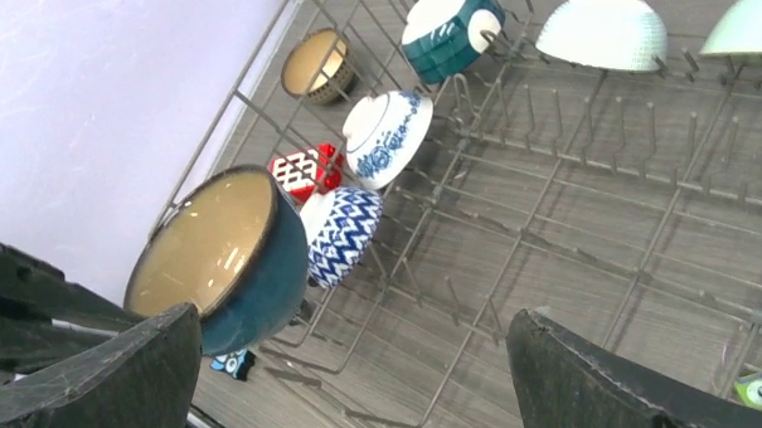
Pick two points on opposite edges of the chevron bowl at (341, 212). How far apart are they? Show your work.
True span: about 8.3 cm
Edges: (338, 188), (351, 270)
Span in pixels = sqrt((351 - 338)^2 + (270 - 188)^2) = 83 px
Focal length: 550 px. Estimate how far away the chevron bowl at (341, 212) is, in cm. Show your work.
Distance from the camera = focal length * true span / span in pixels = 550 * 8.3 / 83 = 55.0 cm
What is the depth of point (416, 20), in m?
0.575
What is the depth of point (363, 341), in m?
0.600
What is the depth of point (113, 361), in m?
0.098
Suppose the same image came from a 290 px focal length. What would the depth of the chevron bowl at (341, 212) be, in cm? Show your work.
Distance from the camera = focal length * true span / span in pixels = 290 * 8.3 / 83 = 29.0 cm
